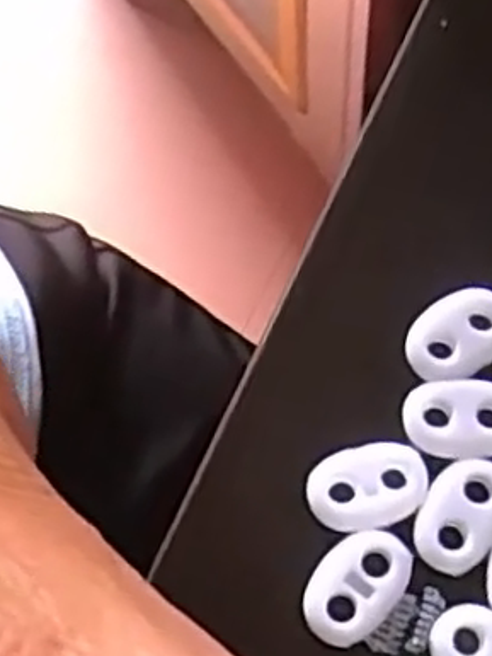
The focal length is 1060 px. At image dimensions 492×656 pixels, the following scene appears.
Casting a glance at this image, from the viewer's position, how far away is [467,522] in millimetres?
192

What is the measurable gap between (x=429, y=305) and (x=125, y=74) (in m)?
1.167

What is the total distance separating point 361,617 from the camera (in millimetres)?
188

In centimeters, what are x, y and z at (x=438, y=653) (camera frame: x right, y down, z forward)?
(3.5, 5.9, 18.6)

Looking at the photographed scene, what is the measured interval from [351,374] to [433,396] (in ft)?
0.055

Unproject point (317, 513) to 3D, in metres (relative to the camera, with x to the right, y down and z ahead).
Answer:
(0.013, 0.035, 0.196)

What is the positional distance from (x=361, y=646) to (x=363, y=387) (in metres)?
0.050

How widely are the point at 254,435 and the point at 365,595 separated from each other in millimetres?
37

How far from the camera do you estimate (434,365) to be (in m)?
0.203

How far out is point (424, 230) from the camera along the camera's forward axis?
21.9cm

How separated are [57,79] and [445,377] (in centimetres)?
123.9

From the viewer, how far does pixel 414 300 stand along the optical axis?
0.686ft

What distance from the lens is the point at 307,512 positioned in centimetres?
19.7

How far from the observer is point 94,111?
4.492 ft

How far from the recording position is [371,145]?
8.84 inches

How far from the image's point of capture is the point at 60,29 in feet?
4.364

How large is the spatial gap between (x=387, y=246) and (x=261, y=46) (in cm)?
74.1

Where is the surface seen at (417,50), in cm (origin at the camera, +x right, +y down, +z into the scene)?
(3.8, -6.0, 23.4)
